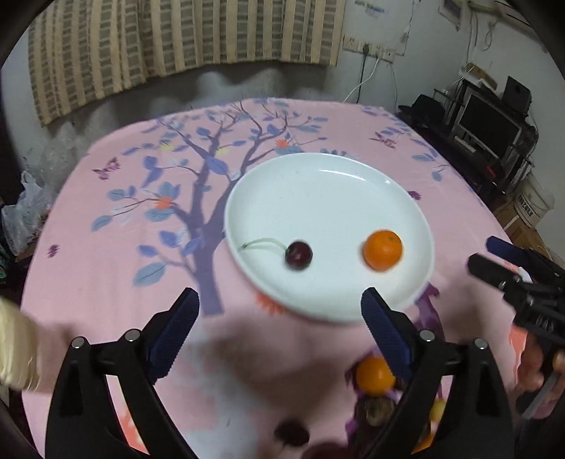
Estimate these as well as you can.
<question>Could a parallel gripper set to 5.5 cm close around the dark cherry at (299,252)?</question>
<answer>Yes.</answer>
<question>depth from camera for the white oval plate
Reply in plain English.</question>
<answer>The distance from the camera to the white oval plate is 29 cm.</answer>
